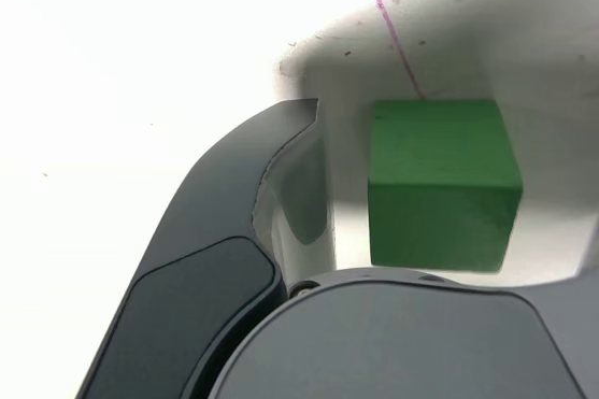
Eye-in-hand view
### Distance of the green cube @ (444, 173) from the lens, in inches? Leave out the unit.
4.4

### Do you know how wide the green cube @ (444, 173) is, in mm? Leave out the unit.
39

